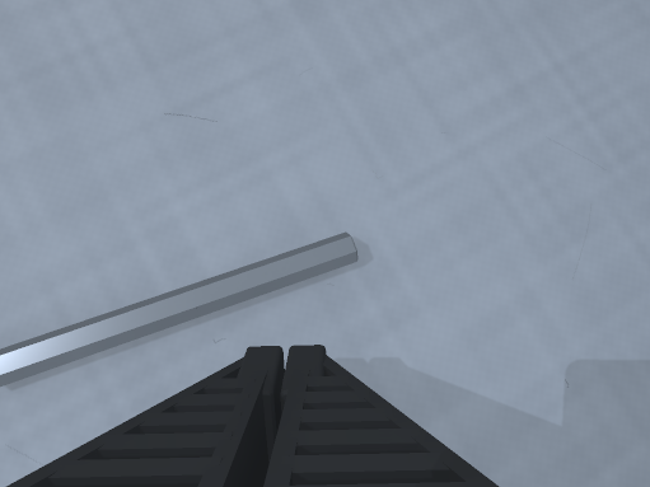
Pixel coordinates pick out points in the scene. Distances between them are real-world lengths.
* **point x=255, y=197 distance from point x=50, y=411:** 2.6 in
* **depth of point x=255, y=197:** 5.0 in
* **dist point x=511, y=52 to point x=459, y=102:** 0.9 in
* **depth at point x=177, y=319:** 4.5 in
